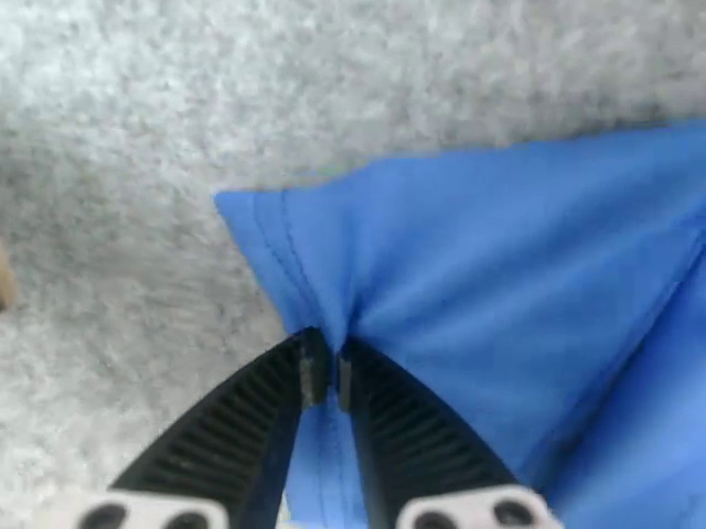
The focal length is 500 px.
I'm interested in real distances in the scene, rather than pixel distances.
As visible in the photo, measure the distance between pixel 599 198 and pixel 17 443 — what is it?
0.545 ft

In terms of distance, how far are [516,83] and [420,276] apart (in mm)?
42

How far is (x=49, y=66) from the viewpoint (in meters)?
0.090

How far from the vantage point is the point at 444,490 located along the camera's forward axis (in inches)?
3.19

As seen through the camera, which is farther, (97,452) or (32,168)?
(97,452)

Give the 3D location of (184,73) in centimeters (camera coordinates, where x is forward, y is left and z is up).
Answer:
(9.1, 3.3, 3.5)

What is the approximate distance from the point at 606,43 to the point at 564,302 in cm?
5.3

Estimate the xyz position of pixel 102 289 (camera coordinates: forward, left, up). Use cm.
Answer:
(11.6, 6.1, -0.6)

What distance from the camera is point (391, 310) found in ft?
0.371

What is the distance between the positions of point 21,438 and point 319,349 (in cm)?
9.6

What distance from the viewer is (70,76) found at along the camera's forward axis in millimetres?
91

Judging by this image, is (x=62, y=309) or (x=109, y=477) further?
(x=109, y=477)

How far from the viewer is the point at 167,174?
101 mm

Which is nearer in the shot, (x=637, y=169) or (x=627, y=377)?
(x=637, y=169)

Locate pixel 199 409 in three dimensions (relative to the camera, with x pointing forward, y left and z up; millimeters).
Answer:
(96, 32, -28)

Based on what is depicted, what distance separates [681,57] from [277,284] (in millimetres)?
89

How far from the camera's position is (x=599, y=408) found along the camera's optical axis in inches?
4.94

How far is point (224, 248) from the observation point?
0.362 feet

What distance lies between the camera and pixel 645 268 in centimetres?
10.5

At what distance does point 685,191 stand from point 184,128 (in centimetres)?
9.7

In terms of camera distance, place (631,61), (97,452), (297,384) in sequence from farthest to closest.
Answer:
(97,452), (297,384), (631,61)

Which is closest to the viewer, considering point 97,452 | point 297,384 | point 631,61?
point 631,61

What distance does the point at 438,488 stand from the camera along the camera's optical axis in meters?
0.082
